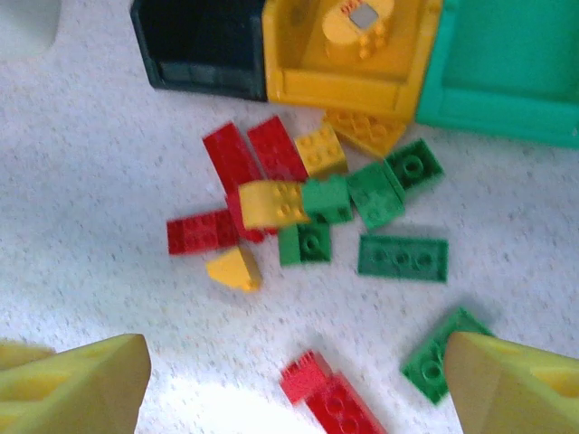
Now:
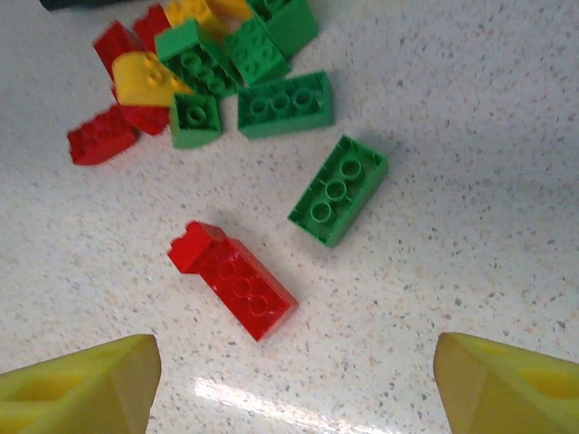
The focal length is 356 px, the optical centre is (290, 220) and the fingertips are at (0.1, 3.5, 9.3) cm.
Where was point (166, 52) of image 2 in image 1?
[313, 205]
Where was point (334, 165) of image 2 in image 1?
[448, 332]
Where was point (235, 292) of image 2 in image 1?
[341, 428]
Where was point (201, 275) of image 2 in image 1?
[308, 405]
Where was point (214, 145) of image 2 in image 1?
[318, 268]
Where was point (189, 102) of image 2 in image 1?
[307, 232]
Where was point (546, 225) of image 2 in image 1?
out of view
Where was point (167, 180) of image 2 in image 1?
[266, 291]
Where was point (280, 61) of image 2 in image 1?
[401, 215]
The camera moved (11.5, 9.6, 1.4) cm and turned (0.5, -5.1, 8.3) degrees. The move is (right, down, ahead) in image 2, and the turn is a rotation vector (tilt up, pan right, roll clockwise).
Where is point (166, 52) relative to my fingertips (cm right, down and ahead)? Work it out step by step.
Match in image 1: (313, 205)
Lens distortion: small
Without the rotation = (313, 205) rotated by (-0.5, 5.1, -8.3) degrees = (343, 202)
Shift in x = 343 − 166 = 177 px
Pixels from centre = 343 − 290 = 53 px
Depth = (focal length × move right − pixels from centre × move ahead) ÷ shift = (356 × 11.5 − 53 × 1.4) ÷ 177 = (4094 − 74.2) ÷ 177 = 4019.8 ÷ 177 = 22.7 cm
Right of the camera ≈ -8.1 cm
Down from the camera ≈ -10.8 cm
Offset = (right, down, depth) − fingertips = (-8.1, -10.8, 22.7) − (0.1, 3.5, 9.3) = (-8.2, -14.3, 13.4) cm
Would the fingertips close on that exact spot? no
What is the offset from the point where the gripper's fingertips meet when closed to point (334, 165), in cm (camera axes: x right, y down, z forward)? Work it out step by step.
Match in image 1: (448, 332)
Lens distortion: small
Without the rotation = (448, 332) rotated by (-0.5, 5.1, -8.3) degrees = (504, 313)
Shift in x = 504 − 334 = 170 px
Pixels from centre = 504 − 290 = 214 px
Depth = (focal length × move right − pixels from centre × move ahead) ÷ shift = (356 × 11.5 − 214 × 1.4) ÷ 170 = (4094 − 299.6) ÷ 170 = 3794.4 ÷ 170 = 22.3 cm
Right of the camera = (x − centre x) × depth ÷ focal length = (334 − 290) × 22.3 ÷ 356 = 2.8 cm
Down from the camera = (y − centre y) × depth ÷ focal length = (165 − 220) × 22.3 ÷ 356 = -3.4 cm
Offset = (right, down, depth) − fingertips = (2.8, -3.4, 22.3) − (0.1, 3.5, 9.3) = (2.7, -6.9, 13.0) cm
Would the fingertips close on that exact spot? no
